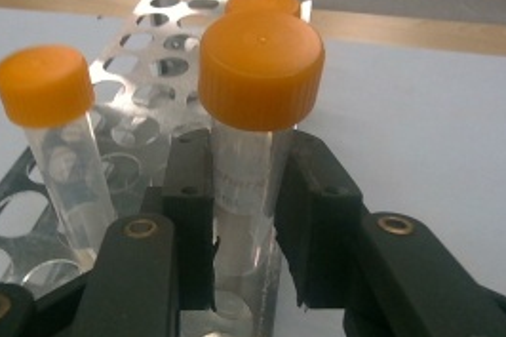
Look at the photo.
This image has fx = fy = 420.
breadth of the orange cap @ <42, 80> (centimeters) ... 2
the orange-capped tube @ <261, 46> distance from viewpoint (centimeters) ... 6
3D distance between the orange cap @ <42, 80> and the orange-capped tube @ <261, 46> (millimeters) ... 55
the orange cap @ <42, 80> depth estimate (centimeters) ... 9
